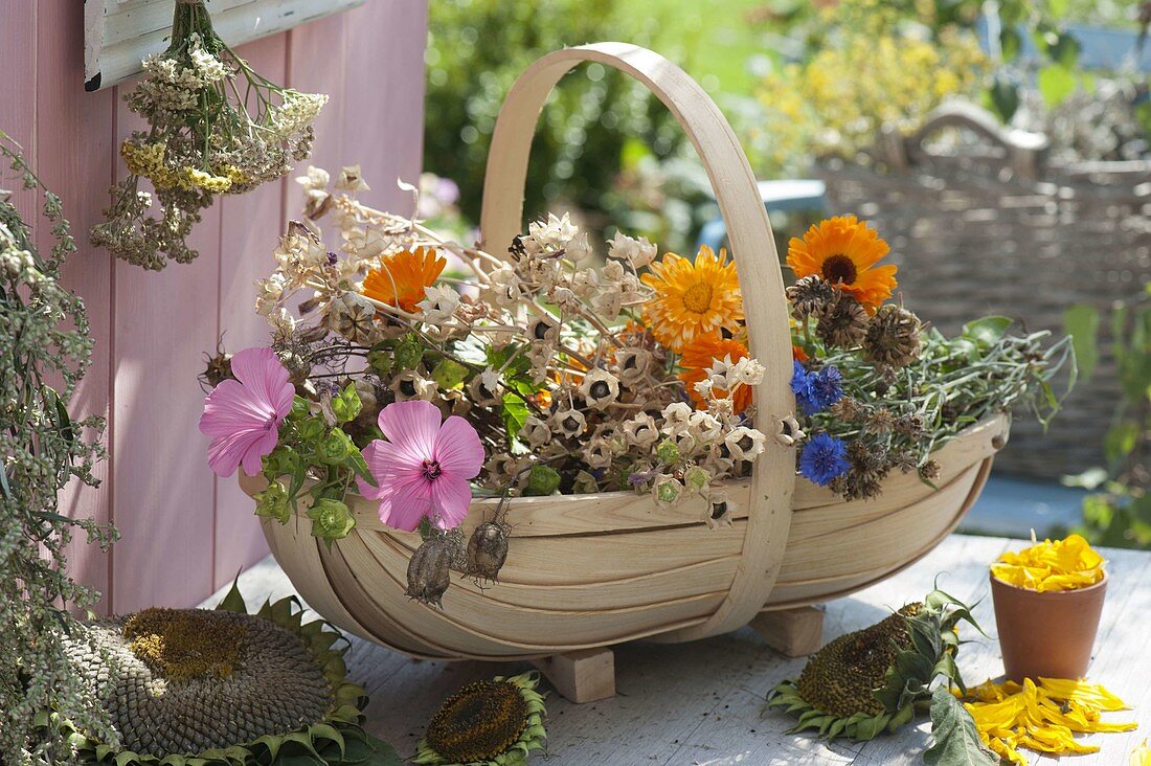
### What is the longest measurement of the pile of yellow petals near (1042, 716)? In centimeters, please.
I'd put the pile of yellow petals near (1042, 716) at 9.4 centimetres.

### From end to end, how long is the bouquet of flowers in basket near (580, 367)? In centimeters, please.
Best guess, 48.3 centimetres.

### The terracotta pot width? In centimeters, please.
Somewhere near 5.9 centimetres.

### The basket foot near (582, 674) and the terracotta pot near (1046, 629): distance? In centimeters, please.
Just about 27.5 centimetres.

